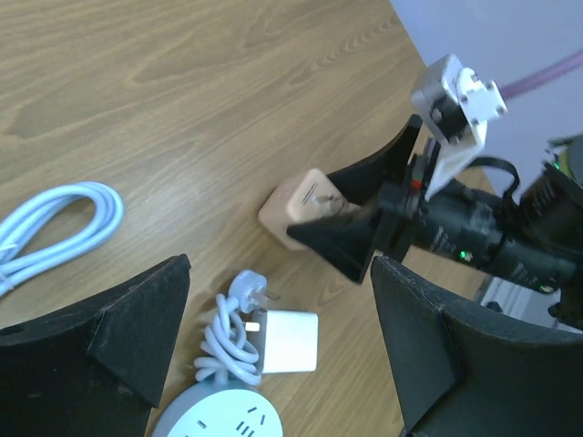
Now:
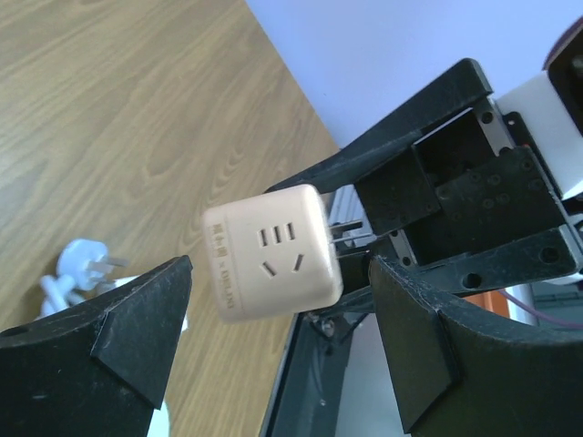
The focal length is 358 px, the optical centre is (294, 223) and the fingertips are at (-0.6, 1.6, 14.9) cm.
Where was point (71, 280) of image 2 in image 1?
[236, 302]
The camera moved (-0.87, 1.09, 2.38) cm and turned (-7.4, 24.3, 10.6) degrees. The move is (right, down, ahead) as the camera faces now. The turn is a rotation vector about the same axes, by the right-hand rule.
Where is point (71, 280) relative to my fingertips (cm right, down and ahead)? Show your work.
Same point in image 1: (236, 302)
Lens distortion: small
Without the rotation = (236, 302) rotated by (7.4, -24.3, -10.6) degrees = (77, 289)
Parallax in y = 289 - 280 = 9 px, too small to triangulate
Depth: about 24.3 cm
Right of the camera: about -15.3 cm
Down from the camera: about 3.9 cm
Offset = (right, down, depth) - fingertips = (-15.3, 3.9, 24.3) - (-0.6, 1.6, 14.9) = (-14.7, 2.3, 9.4) cm
Between the fingers? no
